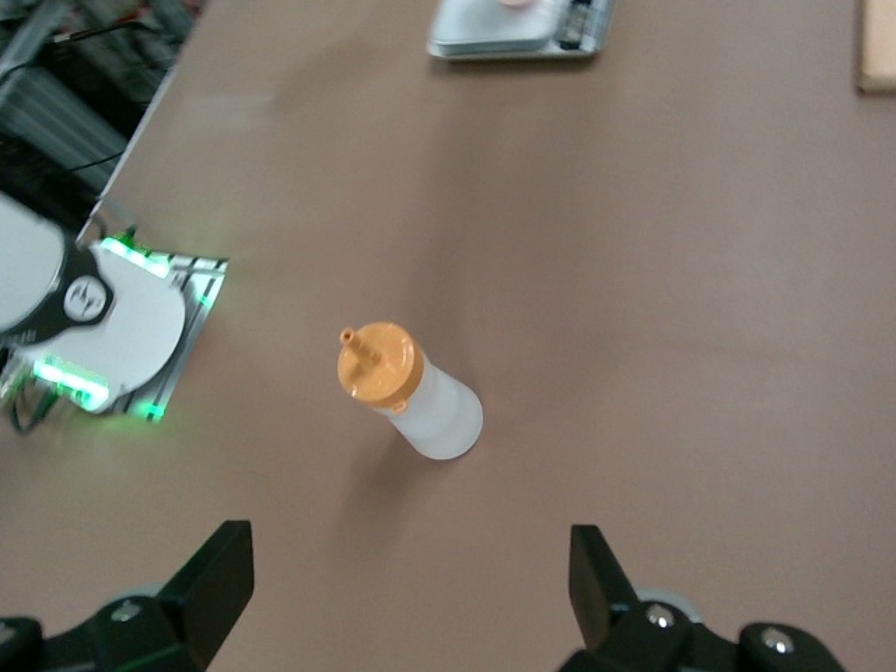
in-plane offset from the gripper's centerline to the bottle @ column 387, row 371 - left 3 cm, up 2 cm
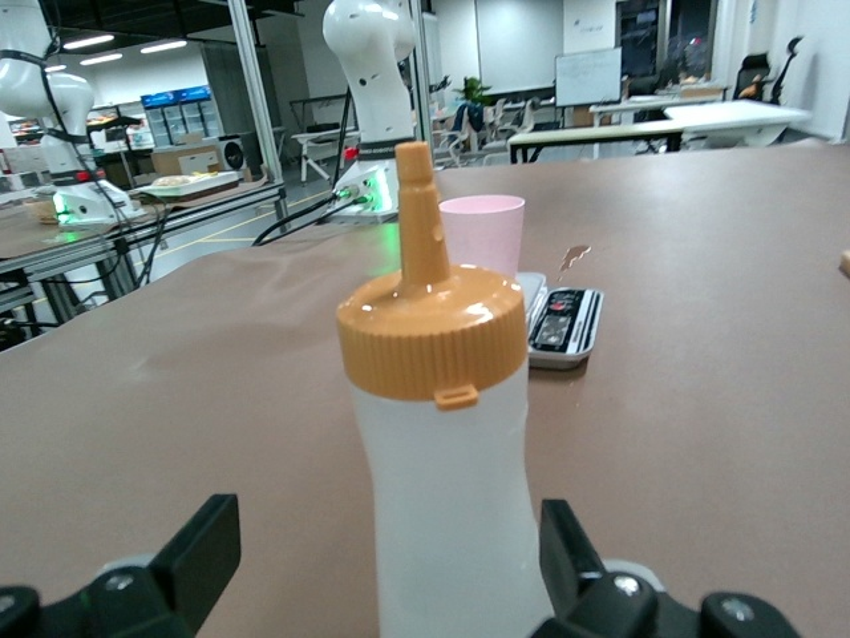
in-plane offset from the gripper's centerline to the pink cup @ column 482, row 225 - right 6 cm, up 11 cm
